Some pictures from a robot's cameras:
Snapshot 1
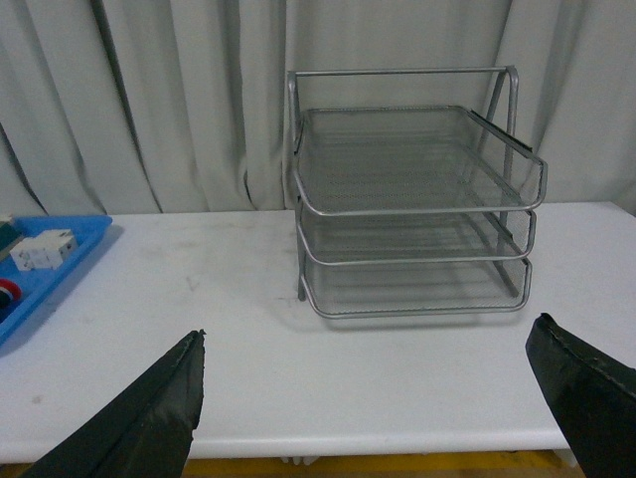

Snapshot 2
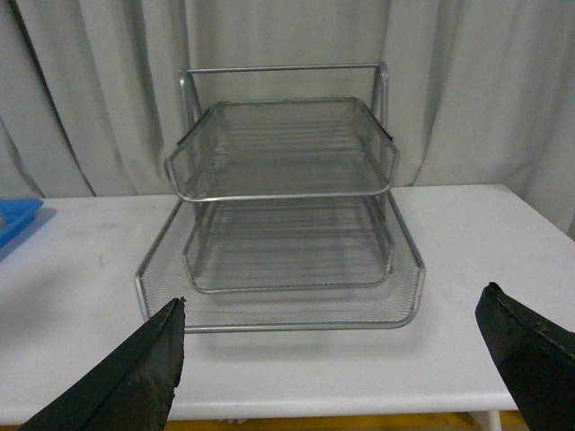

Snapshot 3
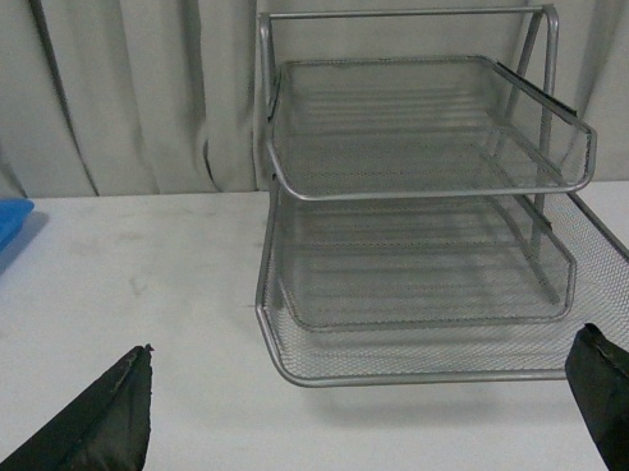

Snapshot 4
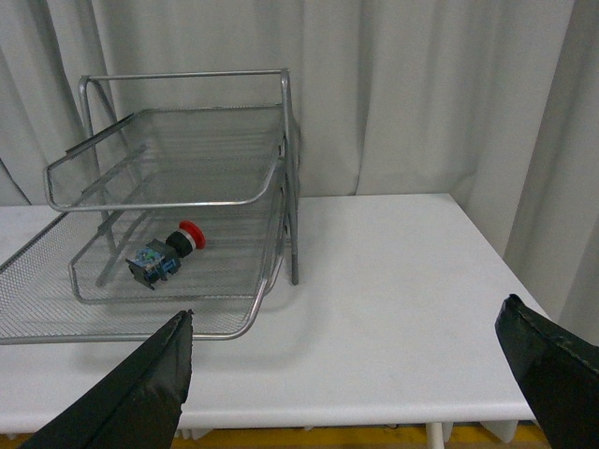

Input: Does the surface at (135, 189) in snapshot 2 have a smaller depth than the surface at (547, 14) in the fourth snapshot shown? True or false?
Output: False
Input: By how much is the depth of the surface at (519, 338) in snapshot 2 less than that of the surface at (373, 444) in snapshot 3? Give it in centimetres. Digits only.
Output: 30.7
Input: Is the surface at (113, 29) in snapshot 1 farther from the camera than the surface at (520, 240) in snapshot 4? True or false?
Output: False
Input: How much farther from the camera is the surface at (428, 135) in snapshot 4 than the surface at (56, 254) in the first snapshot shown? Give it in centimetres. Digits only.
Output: 10.8
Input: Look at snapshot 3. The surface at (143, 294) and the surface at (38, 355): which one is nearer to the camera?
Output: surface at (38, 355)
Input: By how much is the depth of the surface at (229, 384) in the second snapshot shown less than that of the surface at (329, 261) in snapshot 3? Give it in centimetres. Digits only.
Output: 22.7
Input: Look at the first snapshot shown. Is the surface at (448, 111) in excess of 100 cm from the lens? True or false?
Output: False
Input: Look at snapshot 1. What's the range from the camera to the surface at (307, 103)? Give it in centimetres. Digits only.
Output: 65.8
